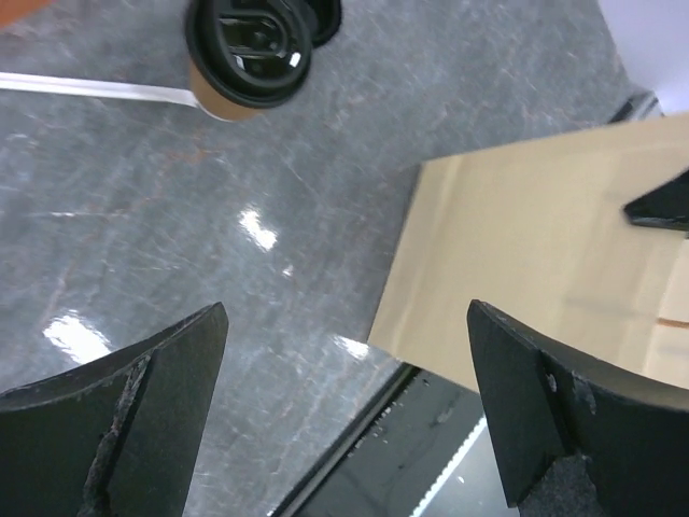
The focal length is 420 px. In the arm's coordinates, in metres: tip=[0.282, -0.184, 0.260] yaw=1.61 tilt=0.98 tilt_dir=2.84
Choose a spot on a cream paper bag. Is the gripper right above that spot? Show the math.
Cream paper bag: at (518, 226)
Spot straight below the gripper: (224, 287)
Gap right in the image ≈ 0.192 m
Gap up in the image ≈ 0.047 m
Image right, in the arm's axes = (cos(yaw), sin(yaw)) = (cos(1.61), sin(1.61)) = (-0.039, 0.999)
Image up, in the arm's axes = (-sin(yaw), cos(yaw)) = (-0.999, -0.039)
Move = gap right · image right + gap up · image up = 0.192 · (-0.039, 0.999) + 0.047 · (-0.999, -0.039) = (-0.054, 0.190) m
New position = tip + move = (0.282, -0.184) + (-0.054, 0.190) = (0.228, 0.006) m
Length of the move = √((-0.054)² + 0.190²) = 0.198 m
Lined up (within 0.02 m)? 0.198 ≥ 0.02, so no
